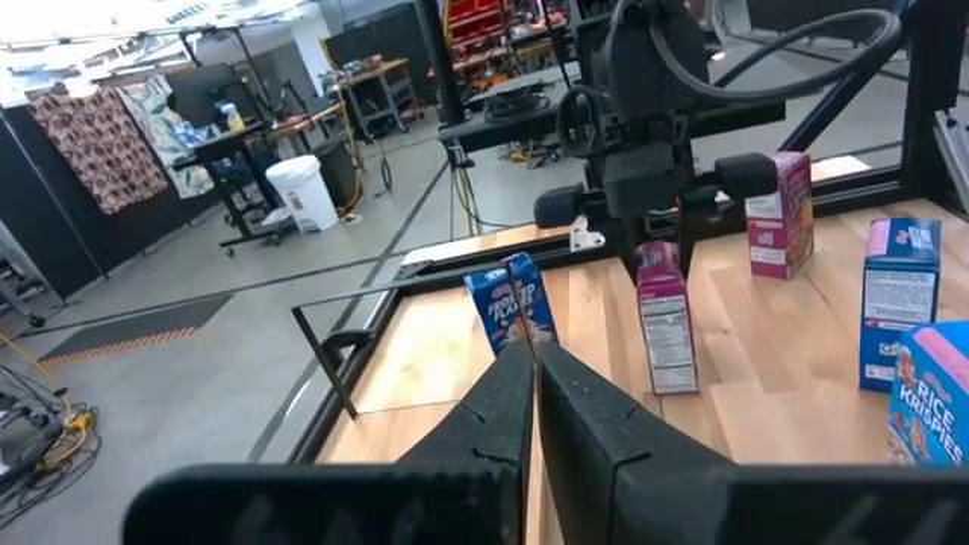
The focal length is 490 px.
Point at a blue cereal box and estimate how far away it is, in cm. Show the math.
Pixel: (489, 285)
Endpoints: (481, 319), (546, 293)
Span in pixels = √((546 − 481)² + (319 − 293)²) = 70 px
Physical span ≈ 7.2 cm
Distance from the camera = focal length × physical span ÷ span in pixels = 490 × 7.2 ÷ 70 = 50.4 cm
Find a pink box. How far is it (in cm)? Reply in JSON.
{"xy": [660, 285], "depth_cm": 40.4}
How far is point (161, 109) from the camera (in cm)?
524.0
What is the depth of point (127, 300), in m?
4.22
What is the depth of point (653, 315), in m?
0.42
